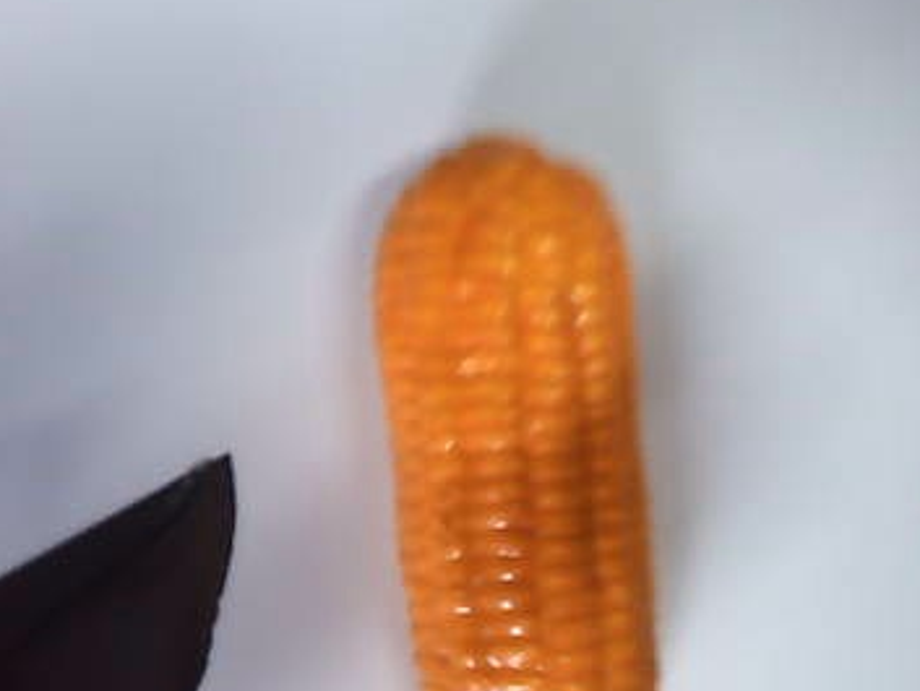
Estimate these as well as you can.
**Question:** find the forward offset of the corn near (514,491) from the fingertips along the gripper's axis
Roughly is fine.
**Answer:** About 6 centimetres

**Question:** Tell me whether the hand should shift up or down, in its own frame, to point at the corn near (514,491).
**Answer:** Down

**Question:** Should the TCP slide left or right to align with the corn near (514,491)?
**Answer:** Left

